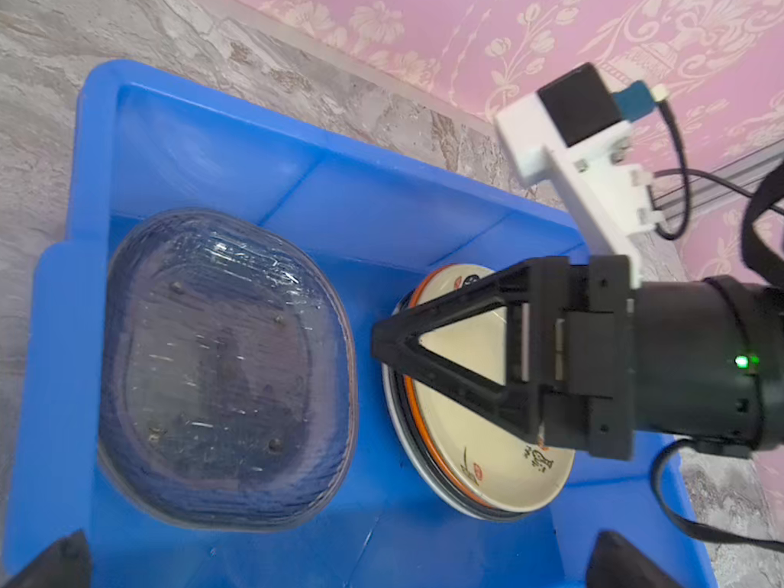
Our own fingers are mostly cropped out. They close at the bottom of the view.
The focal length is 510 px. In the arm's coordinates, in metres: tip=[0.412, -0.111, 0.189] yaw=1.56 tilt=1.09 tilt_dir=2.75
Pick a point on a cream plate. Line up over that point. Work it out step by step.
Cream plate: pixel (504, 471)
Going straight down, the gripper lands at: (108, 564)
Error right in the picture ≈ 0.222 m
Error up in the picture ≈ 0.047 m
Picture right, in the arm's axes = (cos(yaw), sin(yaw)) = (cos(1.56), sin(1.56)) = (0.011, 1.000)
Picture up, in the arm's axes = (-sin(yaw), cos(yaw)) = (-1.000, 0.011)
Move = error right × picture right + error up × picture up = 0.222 × (0.011, 1.000) + 0.047 × (-1.000, 0.011) = (-0.045, 0.223) m
Goal = tip + move = (0.412, -0.111) + (-0.045, 0.223) = (0.367, 0.112) m
Length of the move = √((-0.045)² + 0.223²) = 0.227 m
Lined up to begin with (within 0.02 m)? 0.227 ≥ 0.02, so no
